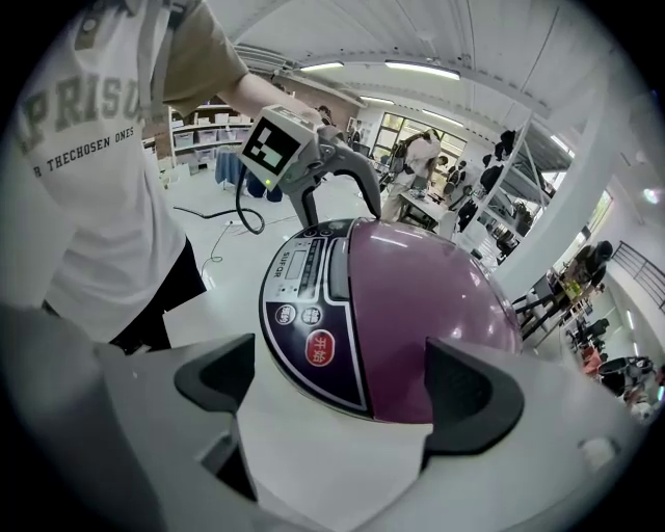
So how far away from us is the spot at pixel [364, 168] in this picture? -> approx. 0.181 meters
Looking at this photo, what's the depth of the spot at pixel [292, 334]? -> approx. 0.101 meters
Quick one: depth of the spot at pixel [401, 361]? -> approx. 0.076 meters
